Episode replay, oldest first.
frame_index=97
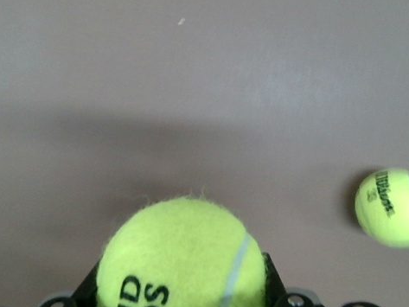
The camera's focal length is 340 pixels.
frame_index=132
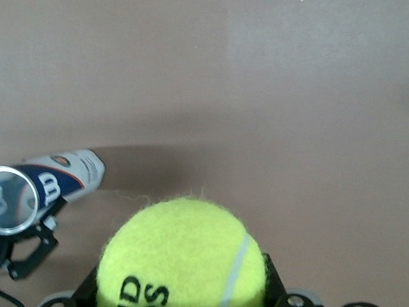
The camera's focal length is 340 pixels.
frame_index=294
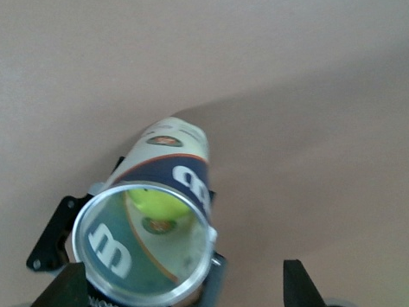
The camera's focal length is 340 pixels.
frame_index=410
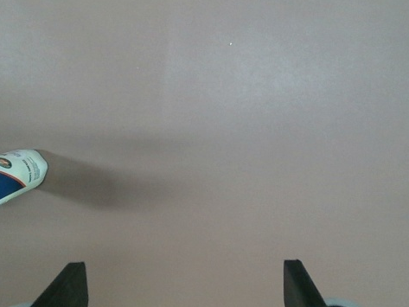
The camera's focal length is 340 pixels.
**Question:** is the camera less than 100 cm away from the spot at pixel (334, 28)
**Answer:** yes

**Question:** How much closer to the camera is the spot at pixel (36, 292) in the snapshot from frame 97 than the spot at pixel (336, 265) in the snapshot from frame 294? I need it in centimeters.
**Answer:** 5.7 cm

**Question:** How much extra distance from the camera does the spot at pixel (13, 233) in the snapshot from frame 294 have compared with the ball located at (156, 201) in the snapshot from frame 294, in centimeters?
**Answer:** 16.3 cm

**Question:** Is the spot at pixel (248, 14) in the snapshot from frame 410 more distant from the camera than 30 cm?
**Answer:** yes

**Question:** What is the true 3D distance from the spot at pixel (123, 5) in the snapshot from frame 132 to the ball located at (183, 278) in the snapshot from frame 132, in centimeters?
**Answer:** 49.3 cm

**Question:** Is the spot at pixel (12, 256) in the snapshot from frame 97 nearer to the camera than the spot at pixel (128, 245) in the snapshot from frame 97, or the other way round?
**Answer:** the spot at pixel (128, 245) in the snapshot from frame 97

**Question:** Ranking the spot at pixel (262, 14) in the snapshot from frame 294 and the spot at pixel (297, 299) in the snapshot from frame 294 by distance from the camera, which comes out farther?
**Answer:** the spot at pixel (262, 14) in the snapshot from frame 294

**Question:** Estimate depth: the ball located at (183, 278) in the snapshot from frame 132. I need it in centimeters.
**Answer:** 10.8 cm

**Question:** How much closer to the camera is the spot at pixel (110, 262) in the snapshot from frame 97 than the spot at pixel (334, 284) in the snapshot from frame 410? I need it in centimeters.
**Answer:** 52.6 cm

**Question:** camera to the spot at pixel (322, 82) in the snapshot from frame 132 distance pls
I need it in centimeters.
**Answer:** 50.0 cm

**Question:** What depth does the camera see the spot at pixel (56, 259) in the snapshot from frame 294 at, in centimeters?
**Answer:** 24.3 cm

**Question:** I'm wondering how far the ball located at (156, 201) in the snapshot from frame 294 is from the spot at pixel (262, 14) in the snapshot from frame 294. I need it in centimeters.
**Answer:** 21.7 cm

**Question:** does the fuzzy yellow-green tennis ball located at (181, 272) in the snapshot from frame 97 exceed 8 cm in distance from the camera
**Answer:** yes

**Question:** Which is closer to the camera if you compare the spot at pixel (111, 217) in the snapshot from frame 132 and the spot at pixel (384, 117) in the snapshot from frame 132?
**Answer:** the spot at pixel (384, 117) in the snapshot from frame 132

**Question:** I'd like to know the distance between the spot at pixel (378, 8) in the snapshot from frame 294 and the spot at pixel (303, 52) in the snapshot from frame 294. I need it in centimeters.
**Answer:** 8.7 cm

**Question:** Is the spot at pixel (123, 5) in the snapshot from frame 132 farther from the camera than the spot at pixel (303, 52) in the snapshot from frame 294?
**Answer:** yes

